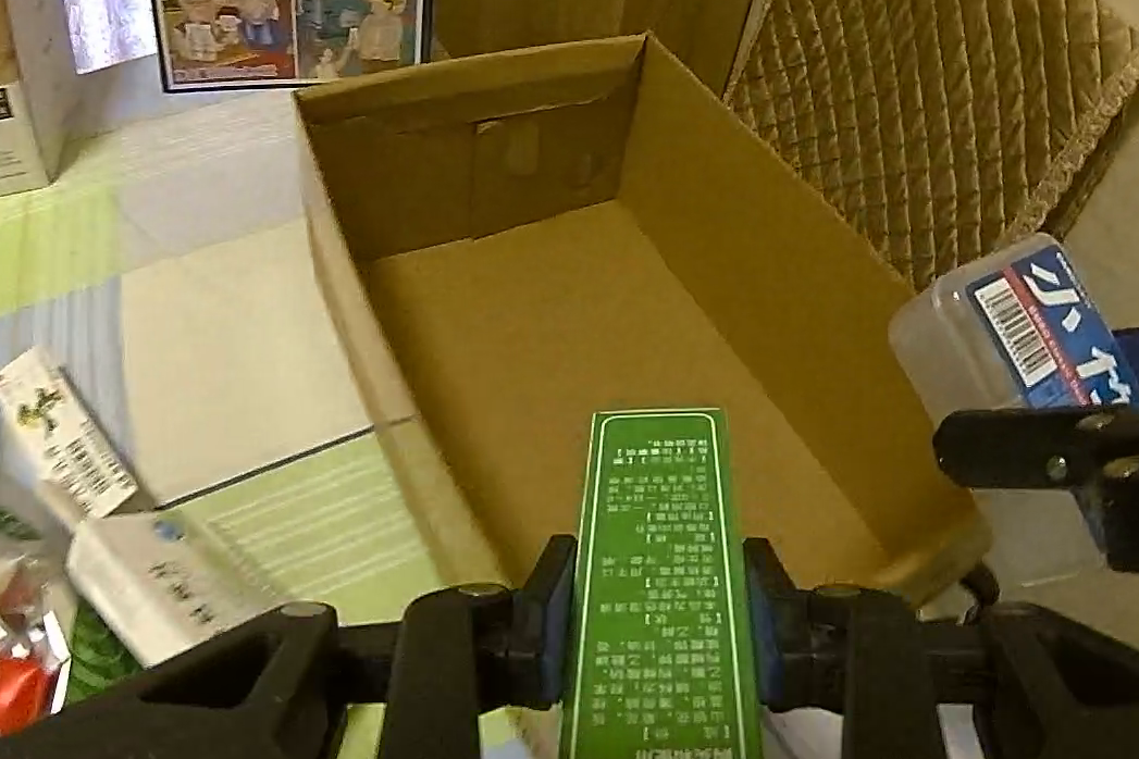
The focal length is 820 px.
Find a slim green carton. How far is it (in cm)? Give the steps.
Pixel: (660, 581)
Opposite edges: (576, 593), (747, 593)
Span in pixels = 747 - 576 = 171 px
Actual span ≈ 2.6 cm
Depth = focal length * actual span / span in pixels = 820 * 2.6 / 171 = 12.5 cm
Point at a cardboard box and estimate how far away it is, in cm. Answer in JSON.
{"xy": [354, 276], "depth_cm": 28.9}
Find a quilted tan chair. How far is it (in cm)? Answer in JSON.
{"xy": [941, 102], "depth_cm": 72.8}
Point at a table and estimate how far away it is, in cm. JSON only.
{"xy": [136, 276], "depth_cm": 42.6}
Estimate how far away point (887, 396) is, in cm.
38.1
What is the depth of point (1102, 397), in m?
0.192
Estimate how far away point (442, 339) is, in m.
0.445
